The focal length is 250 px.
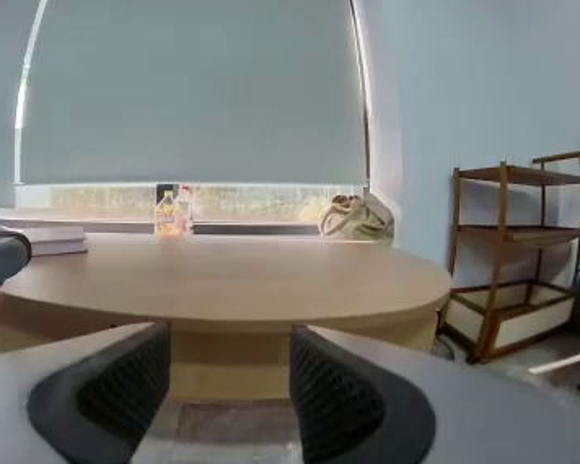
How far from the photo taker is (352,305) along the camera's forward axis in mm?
289

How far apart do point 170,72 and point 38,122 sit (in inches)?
29.29

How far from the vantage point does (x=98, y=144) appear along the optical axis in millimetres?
833

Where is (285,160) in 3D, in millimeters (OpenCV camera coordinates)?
(-11, -306, 1033)

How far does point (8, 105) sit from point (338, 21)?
1.817m

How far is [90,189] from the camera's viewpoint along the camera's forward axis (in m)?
0.905

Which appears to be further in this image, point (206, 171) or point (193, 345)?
point (206, 171)

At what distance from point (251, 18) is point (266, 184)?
0.806m

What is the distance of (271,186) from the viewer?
106.0cm

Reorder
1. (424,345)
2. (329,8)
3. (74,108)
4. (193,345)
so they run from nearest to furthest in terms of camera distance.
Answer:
(193,345) < (424,345) < (74,108) < (329,8)

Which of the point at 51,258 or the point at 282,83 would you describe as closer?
the point at 51,258

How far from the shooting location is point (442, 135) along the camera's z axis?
3.124ft

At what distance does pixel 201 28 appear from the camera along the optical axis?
0.853m

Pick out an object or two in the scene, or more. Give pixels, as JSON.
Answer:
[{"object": "shelf rack", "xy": [520, 253]}]

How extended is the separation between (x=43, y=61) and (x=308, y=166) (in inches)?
58.92

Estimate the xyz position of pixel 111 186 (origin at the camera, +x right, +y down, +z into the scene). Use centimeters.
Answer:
(-79.5, -19.6, 90.1)

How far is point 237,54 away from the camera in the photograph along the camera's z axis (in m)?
0.913

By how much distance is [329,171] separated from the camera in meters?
1.084
